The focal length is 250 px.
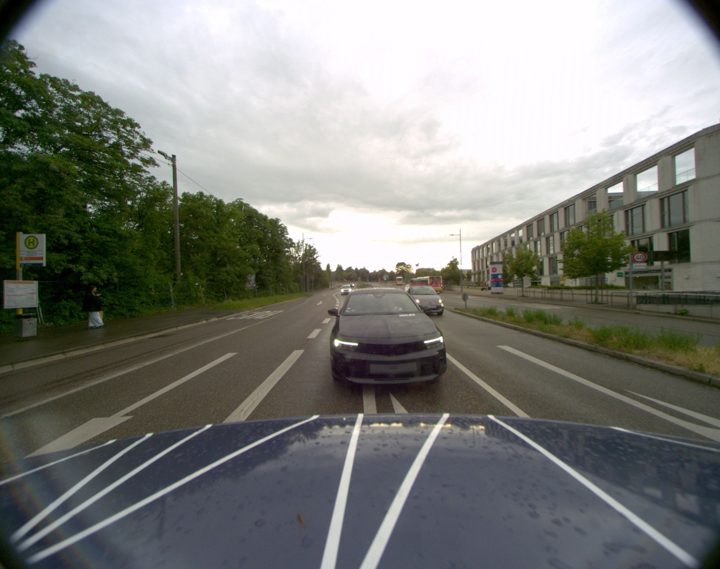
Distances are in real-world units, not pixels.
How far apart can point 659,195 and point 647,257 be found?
20685 mm

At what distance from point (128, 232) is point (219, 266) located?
1421 centimetres

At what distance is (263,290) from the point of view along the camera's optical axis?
34228mm

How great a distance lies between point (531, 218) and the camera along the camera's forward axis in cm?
5418

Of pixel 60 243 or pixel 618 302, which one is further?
pixel 618 302

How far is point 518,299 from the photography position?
936 inches

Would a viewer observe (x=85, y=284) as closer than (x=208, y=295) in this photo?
Yes

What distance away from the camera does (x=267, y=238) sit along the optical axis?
36.2 meters

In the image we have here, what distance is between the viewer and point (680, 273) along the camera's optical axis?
84.2 feet

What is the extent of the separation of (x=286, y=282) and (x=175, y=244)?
25.0 meters

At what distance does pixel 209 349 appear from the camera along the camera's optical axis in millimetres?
7323

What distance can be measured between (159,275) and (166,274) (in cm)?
243

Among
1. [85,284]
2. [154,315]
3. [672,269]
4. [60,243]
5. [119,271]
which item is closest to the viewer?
[60,243]

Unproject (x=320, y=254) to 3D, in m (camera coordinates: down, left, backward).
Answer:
(-8.46, 10.63, -66.24)

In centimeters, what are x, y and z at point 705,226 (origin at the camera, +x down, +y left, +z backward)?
(-563, -3213, -2361)

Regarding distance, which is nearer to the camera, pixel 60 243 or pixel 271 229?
pixel 60 243

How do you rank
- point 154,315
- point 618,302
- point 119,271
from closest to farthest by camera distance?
1. point 119,271
2. point 154,315
3. point 618,302

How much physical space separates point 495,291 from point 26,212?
36948mm

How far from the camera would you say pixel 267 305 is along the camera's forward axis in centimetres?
2131

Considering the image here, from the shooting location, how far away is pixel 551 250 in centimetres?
4790

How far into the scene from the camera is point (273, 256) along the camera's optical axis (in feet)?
133

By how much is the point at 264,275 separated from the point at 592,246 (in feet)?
108

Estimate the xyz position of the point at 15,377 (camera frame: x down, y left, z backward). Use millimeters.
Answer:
(1969, 7559, -5533)
